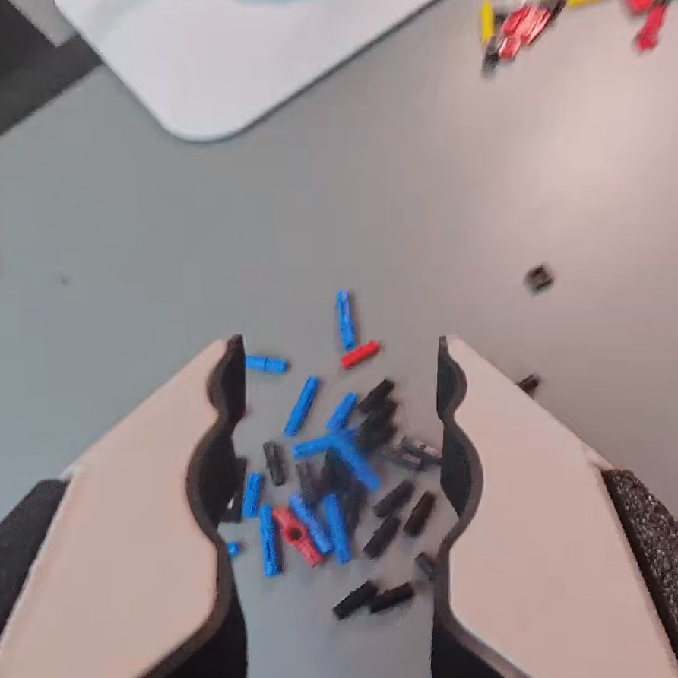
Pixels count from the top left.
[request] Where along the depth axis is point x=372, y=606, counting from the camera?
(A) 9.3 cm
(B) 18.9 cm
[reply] (B)
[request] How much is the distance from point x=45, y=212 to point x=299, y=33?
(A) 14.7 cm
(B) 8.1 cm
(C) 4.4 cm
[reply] (A)
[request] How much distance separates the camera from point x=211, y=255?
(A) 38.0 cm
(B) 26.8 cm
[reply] (B)
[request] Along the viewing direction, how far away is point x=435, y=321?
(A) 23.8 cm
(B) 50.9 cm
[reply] (A)
